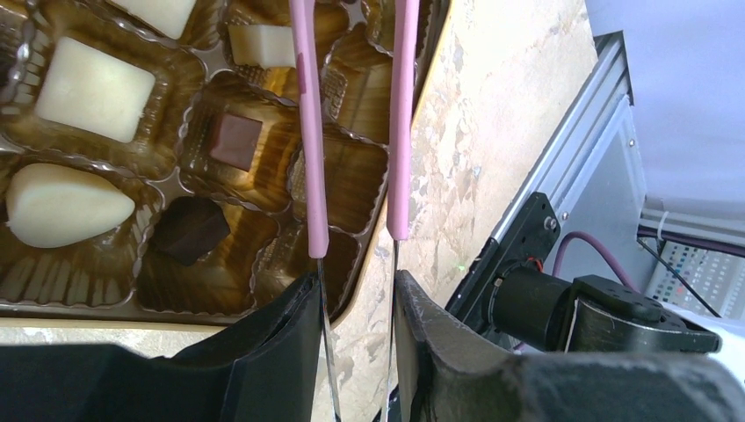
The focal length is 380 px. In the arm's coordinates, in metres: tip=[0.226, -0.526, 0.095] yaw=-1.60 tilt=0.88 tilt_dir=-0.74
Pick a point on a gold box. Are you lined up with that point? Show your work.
Gold box: at (343, 271)
Going straight down, the gripper lands at: (286, 241)
Error right in the picture ≈ 0.012 m
Error up in the picture ≈ -0.009 m
Picture right, in the arm's axes = (cos(yaw), sin(yaw)) = (cos(-1.60), sin(-1.60)) = (-0.029, -1.000)
Picture up, in the arm's axes = (-sin(yaw), cos(yaw)) = (1.000, -0.029)
Move = error right × picture right + error up × picture up = 0.012 × (-0.029, -1.000) + (-0.009) × (1.000, -0.029) = (-0.009, -0.012) m
Target = tip + move = (0.226, -0.526) + (-0.009, -0.012) = (0.217, -0.538) m
Length of the move = √((-0.009)² + (-0.012)²) = 0.015 m
Lined up (within 0.02 m)? 0.015 < 0.02, so yes
